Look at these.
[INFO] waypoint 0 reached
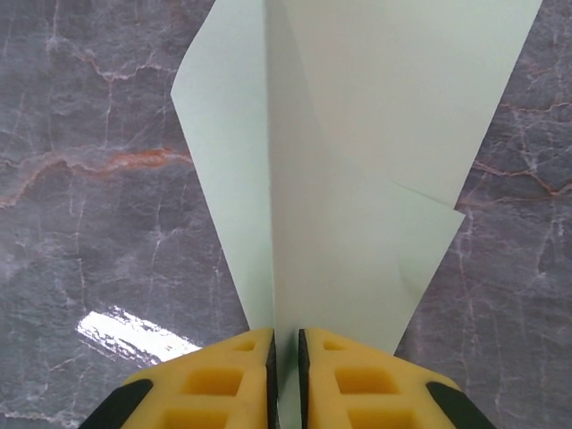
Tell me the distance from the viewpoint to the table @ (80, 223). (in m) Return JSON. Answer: {"result_m": 0.111}
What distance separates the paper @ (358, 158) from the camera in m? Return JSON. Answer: {"result_m": 0.103}
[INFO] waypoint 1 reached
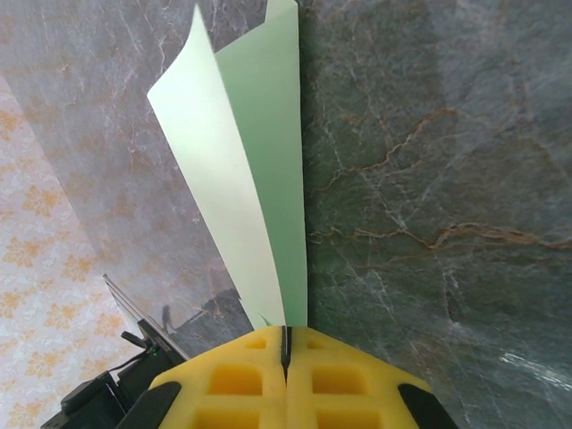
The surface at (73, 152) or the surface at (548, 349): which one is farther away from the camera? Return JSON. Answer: {"result": "surface at (73, 152)"}
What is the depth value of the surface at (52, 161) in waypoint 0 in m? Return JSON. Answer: {"result_m": 0.115}
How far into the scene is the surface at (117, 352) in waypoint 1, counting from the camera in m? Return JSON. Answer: {"result_m": 0.746}
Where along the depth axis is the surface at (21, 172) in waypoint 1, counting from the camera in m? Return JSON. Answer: {"result_m": 0.599}
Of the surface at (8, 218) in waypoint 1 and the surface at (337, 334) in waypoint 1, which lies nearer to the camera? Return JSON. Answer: {"result": "surface at (337, 334) in waypoint 1"}
